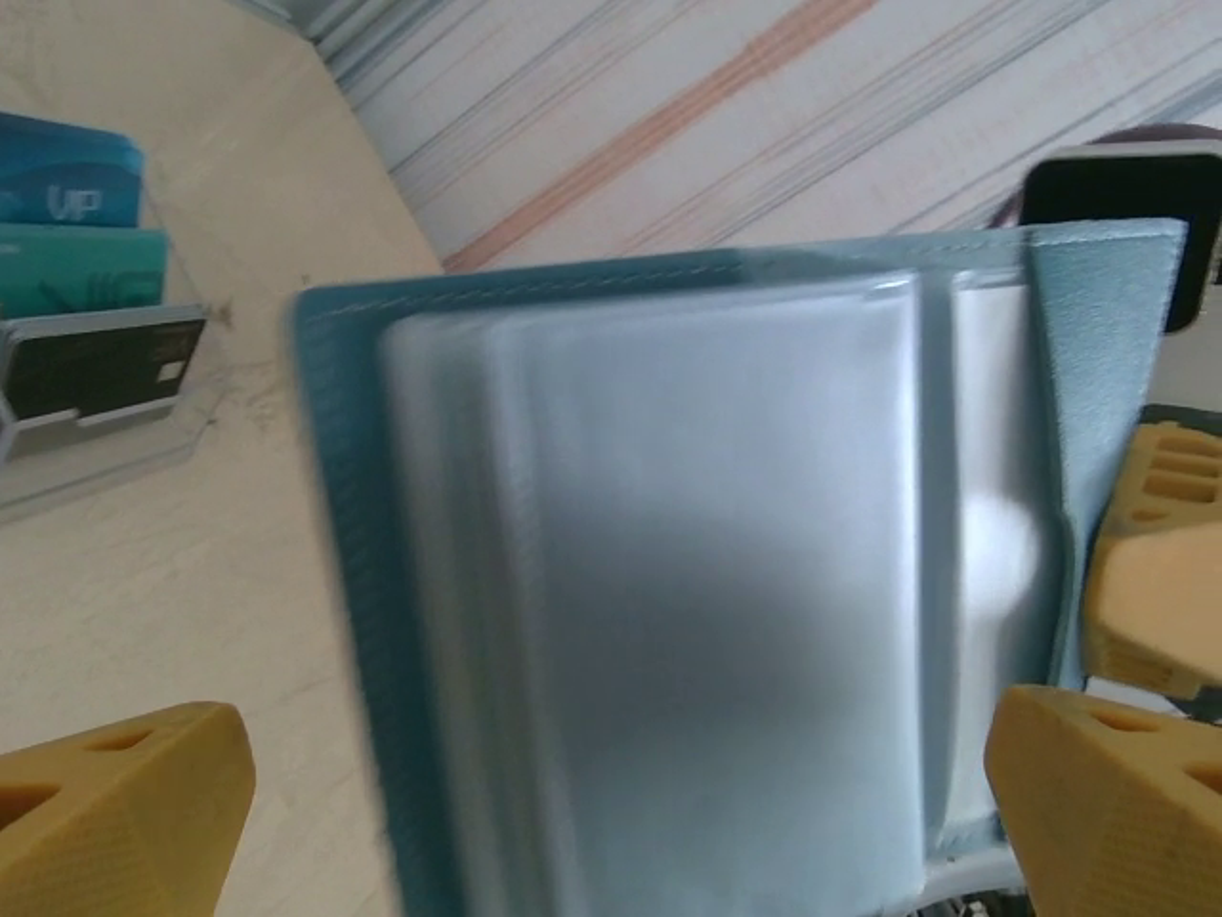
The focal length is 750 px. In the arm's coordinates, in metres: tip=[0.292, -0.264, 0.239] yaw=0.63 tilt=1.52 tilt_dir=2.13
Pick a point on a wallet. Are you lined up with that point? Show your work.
Wallet: pixel (711, 535)
Spot straight below the gripper: (609, 725)
Gap right in the picture ≈ -0.011 m (measured parallel to the ground, though from here the point appears right of the landing spot)
Gap up in the picture ≈ 0.010 m
Picture right, in the arm's axes = (cos(yaw), sin(yaw)) = (cos(0.63), sin(0.63)) = (0.808, 0.589)
Picture up, in the arm's axes = (-sin(yaw), cos(yaw)) = (-0.589, 0.808)
Move = gap right * picture right + gap up * picture up = -0.011 * (0.808, 0.589) + 0.010 * (-0.589, 0.808) = (-0.015, 0.002) m
New position = tip + move = (0.292, -0.264) + (-0.015, 0.002) = (0.277, -0.262) m
Length of the move = sqrt((-0.015)^2 + 0.002^2) = 0.015 m
Lined up (within 0.02 m)? 0.015 < 0.02, so yes
